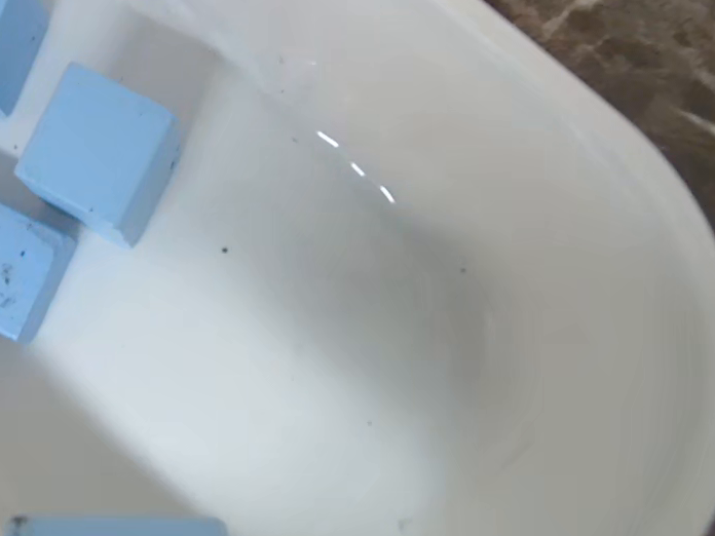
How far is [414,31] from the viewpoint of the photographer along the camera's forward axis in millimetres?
144

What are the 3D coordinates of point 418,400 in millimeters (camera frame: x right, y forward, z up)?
(13, 190, -31)

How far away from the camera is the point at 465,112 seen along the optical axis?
15.4 centimetres

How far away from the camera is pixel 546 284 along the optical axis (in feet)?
0.562

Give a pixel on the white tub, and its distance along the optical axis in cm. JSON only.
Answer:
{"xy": [571, 134], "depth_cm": 14.0}

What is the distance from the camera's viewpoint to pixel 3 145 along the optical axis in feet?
0.581

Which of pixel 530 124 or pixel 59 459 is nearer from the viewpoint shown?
pixel 530 124

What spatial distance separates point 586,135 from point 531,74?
13 mm

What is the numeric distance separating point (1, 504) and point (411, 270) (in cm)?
12.2

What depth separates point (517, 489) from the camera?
16.3 centimetres

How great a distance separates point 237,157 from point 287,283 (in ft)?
0.113

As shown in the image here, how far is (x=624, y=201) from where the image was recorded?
14.2 centimetres

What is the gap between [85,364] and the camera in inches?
6.90

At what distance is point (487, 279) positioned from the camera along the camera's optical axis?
0.627ft

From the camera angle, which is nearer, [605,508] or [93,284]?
[605,508]

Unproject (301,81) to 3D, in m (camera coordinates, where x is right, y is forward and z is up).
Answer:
(-0.015, 0.186, 0.046)

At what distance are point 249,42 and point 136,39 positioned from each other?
1.29 inches

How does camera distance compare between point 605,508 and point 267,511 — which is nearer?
point 605,508
